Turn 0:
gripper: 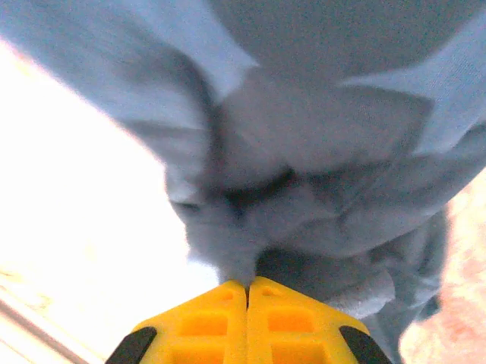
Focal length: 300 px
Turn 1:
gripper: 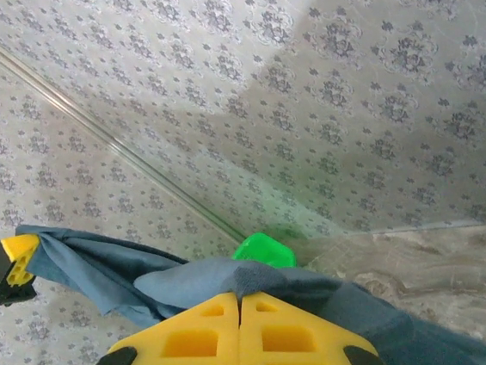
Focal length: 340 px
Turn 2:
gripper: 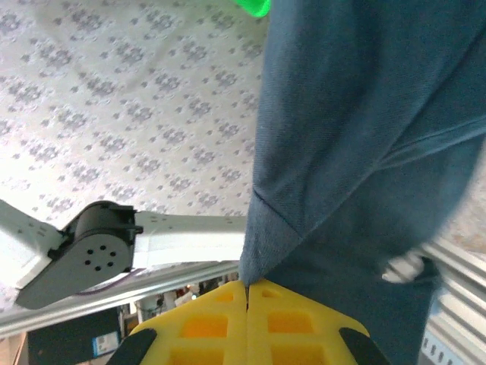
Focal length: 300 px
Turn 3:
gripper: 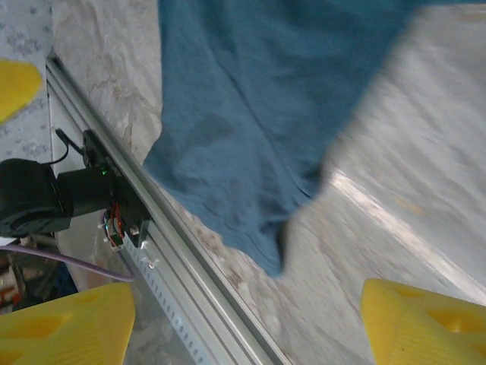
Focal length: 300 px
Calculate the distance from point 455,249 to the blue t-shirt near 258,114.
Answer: 127 mm
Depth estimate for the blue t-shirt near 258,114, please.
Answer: 187 mm
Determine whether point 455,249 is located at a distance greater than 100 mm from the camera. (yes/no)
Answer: yes
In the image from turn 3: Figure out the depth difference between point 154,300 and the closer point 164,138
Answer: 137 mm
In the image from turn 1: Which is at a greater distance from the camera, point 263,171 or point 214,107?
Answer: point 263,171
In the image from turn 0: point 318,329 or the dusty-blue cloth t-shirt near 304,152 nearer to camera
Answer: point 318,329
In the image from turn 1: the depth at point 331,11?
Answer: 400 mm
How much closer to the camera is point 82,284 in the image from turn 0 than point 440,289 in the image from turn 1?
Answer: 341 mm
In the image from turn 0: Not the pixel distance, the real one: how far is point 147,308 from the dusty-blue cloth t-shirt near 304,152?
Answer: 170 mm
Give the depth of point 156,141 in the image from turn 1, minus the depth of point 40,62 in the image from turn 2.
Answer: 301 mm
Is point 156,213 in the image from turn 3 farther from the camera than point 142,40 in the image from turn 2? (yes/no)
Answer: no
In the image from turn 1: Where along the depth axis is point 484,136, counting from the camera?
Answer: 451 mm
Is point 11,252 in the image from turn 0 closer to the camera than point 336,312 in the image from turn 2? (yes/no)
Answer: no
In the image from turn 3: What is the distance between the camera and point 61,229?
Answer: 381 mm
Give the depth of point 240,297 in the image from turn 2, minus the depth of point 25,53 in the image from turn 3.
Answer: -449 mm
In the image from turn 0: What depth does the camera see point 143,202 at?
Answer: 205 mm
